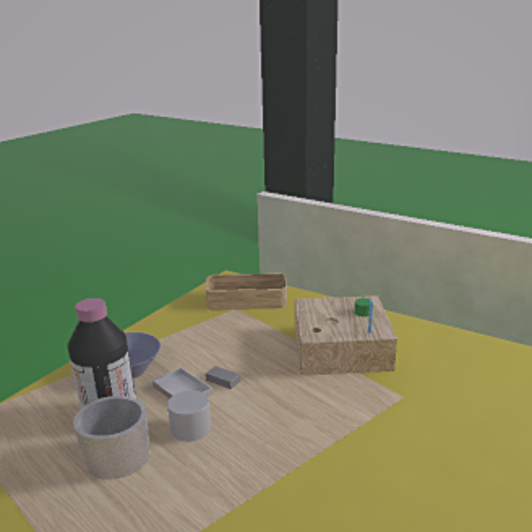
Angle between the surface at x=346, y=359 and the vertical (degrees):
0 deg
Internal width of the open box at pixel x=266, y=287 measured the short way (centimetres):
5.7 cm
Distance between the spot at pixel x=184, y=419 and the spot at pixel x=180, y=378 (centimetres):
13.0 cm
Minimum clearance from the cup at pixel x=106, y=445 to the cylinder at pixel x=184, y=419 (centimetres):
2.7 cm
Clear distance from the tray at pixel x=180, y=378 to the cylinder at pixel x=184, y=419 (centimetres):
1.7 cm
